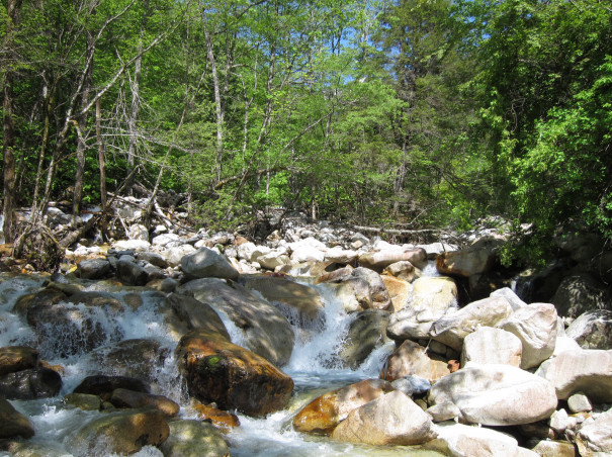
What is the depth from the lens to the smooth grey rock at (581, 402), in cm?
455.5
